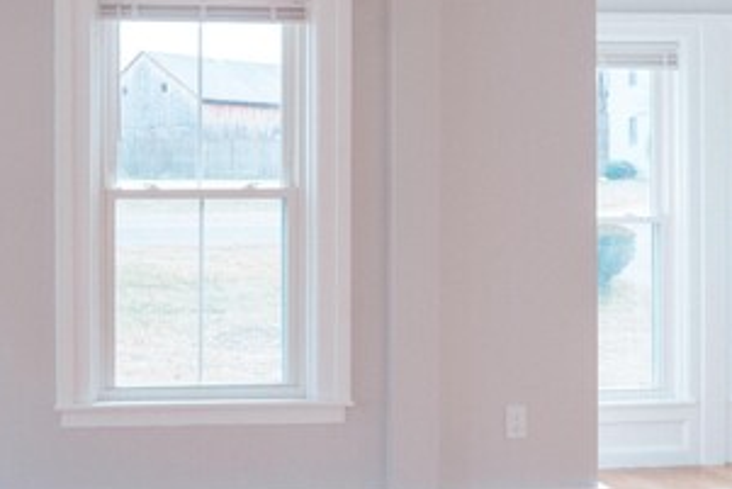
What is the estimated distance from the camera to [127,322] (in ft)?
17.6

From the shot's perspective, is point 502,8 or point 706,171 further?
point 706,171

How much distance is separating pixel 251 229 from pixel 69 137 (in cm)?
72

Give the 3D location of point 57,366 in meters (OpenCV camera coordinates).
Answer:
(-1.06, 0.42, 5.23)

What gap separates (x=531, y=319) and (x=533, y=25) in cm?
105

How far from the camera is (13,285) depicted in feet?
17.1

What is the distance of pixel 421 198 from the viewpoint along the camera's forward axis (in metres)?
5.34

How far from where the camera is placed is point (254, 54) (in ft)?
17.8

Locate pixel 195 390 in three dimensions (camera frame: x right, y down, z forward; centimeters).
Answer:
(-60, 52, 539)

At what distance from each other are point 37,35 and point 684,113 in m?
3.16

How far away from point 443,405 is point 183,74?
1490 millimetres

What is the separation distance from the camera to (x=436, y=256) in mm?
5357

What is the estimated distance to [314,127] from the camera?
5392 mm

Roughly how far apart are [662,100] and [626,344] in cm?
114

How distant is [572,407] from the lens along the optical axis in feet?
18.0

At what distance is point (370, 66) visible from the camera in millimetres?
5404

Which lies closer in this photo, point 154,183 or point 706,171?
point 154,183

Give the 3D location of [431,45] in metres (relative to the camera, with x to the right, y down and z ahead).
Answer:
(0.23, -0.70, 5.34)

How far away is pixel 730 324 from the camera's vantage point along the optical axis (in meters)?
7.09

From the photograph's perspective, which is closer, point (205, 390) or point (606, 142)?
point (205, 390)

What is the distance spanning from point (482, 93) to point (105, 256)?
1449mm
